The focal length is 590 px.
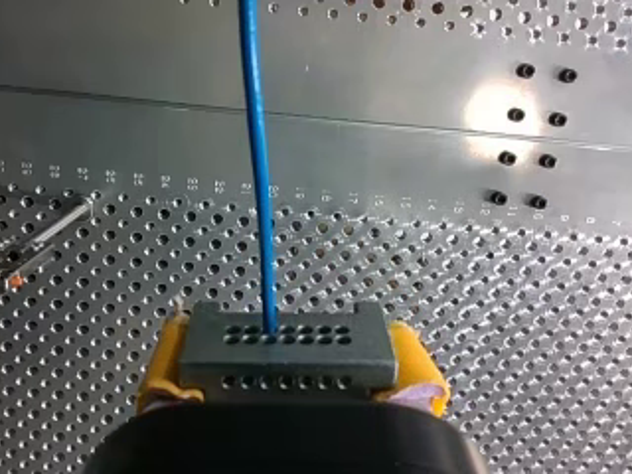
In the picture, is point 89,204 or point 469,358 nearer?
point 89,204

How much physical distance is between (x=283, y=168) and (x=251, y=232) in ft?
0.18

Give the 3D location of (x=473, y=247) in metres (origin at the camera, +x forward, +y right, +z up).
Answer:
(0.464, 0.120, -0.008)

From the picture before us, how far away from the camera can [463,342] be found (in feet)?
1.59

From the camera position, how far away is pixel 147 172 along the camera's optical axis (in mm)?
430

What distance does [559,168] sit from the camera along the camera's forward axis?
0.45 meters

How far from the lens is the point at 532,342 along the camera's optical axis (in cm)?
49.2

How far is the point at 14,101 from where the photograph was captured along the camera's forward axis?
410mm

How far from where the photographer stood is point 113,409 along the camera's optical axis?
48.1 centimetres

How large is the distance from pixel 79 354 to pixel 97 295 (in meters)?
0.05

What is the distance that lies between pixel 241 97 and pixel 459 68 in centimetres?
15.3

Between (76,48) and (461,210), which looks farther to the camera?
(461,210)

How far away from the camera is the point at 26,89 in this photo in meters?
0.41

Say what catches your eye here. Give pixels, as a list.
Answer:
- grey connector [289,346]

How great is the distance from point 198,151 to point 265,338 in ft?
1.09

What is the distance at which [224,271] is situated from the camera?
455 millimetres

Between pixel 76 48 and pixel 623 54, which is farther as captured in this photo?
pixel 623 54

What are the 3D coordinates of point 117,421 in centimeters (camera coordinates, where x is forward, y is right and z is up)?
(48.4, -16.6, -15.4)
